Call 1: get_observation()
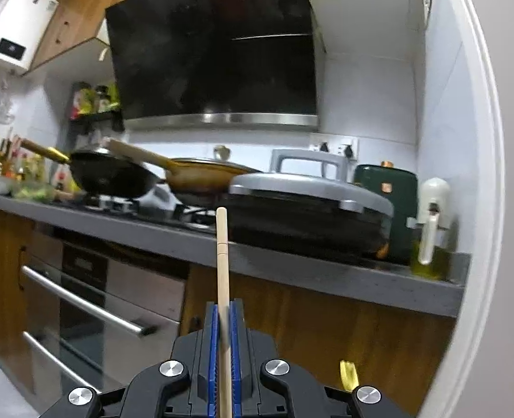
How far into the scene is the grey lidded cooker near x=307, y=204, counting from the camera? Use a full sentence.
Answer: The grey lidded cooker near x=307, y=204 has a depth from the camera of 15.1 inches.
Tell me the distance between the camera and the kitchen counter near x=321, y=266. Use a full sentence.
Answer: The kitchen counter near x=321, y=266 lies at roughly 15.4 inches from the camera.
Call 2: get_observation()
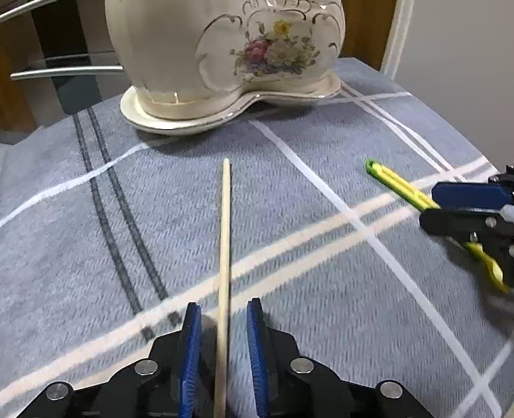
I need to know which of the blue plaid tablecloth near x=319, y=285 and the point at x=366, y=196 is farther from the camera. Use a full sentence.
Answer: Comparing how far the blue plaid tablecloth near x=319, y=285 and the point at x=366, y=196 are from the camera, the farther is the point at x=366, y=196.
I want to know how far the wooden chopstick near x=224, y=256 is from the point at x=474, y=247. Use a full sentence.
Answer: The real-world distance between the wooden chopstick near x=224, y=256 and the point at x=474, y=247 is approximately 6.5 inches.
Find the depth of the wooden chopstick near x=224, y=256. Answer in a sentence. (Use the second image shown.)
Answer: The distance between the camera and the wooden chopstick near x=224, y=256 comes out to 5.8 inches.
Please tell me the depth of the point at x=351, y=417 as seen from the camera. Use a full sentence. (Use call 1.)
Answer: The range from the camera to the point at x=351, y=417 is 2.5 inches.
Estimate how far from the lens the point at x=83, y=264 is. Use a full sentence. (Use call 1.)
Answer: Looking through the camera, the point at x=83, y=264 is about 23.1 inches away.
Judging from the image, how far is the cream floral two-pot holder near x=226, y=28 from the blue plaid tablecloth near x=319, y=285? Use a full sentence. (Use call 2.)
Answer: The estimated distance from the blue plaid tablecloth near x=319, y=285 to the cream floral two-pot holder near x=226, y=28 is 5.8 inches.
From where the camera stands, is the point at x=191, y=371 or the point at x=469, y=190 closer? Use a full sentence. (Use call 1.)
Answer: Of the point at x=191, y=371 and the point at x=469, y=190, nearest the camera position is the point at x=191, y=371.
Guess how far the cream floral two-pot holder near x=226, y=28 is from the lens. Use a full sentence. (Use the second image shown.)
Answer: Relative to the camera, the cream floral two-pot holder near x=226, y=28 sits at a depth of 5.6 inches.
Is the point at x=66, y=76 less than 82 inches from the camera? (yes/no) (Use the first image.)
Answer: yes
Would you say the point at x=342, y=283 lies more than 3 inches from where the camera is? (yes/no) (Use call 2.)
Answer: yes
